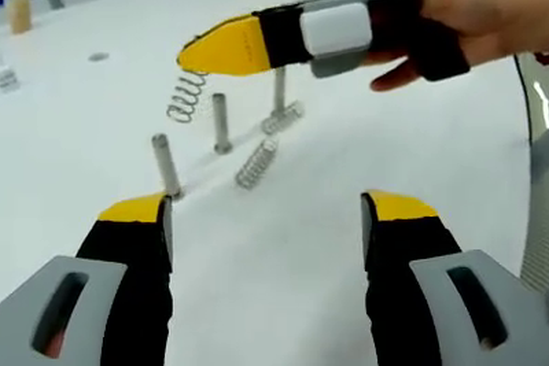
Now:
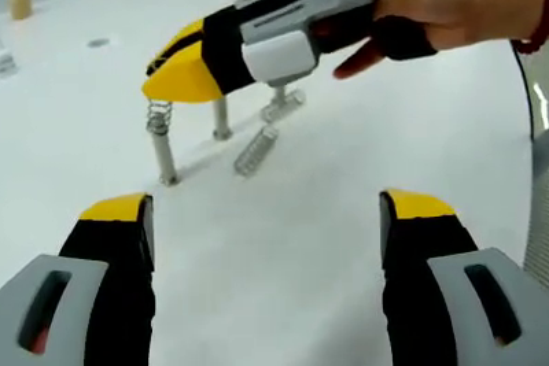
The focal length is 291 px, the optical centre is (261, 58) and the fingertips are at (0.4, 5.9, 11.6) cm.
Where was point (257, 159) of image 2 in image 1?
[258, 171]
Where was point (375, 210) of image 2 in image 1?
[358, 212]
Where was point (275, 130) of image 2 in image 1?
[274, 143]
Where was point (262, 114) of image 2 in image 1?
[263, 127]
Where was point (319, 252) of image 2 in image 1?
[318, 259]
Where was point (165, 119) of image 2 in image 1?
[166, 135]
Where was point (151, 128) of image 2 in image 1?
[154, 142]
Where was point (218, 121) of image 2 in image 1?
[220, 134]
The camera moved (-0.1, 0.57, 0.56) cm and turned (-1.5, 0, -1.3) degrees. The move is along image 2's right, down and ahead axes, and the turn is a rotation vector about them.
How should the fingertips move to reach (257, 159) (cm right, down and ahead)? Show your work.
In image 1: (258, 171)
Lens distortion: small
Corrected for the turn = (258, 171) rotated by (1.5, 0, 1.3) degrees = (256, 162)
Parallax in y = 162 - 159 = 3 px, too small to triangulate
Estimated depth ~ 22.3 cm
Right of the camera ~ -0.3 cm
Down from the camera ~ 8.0 cm
From the fingertips = (right, down, depth) - fingertips = (-0.3, 8.0, 22.3) - (0.4, 5.9, 11.6) = (-0.7, 2.1, 10.7) cm
If I closed now, would that point be between the fingertips? no
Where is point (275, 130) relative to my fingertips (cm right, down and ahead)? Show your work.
In image 1: (274, 143)
Lens distortion: small
Corrected for the turn = (274, 143) rotated by (1.5, 0, 1.3) degrees = (272, 135)
Parallax in y = 135 - 130 = 5 px, too small to triangulate
Estimated depth ~ 24.8 cm
Right of the camera ~ 1.2 cm
Down from the camera ~ 6.3 cm
From the fingertips = (right, down, depth) - fingertips = (1.2, 6.3, 24.8) - (0.4, 5.9, 11.6) = (0.8, 0.4, 13.2) cm
If I closed now, would that point be between the fingertips? no
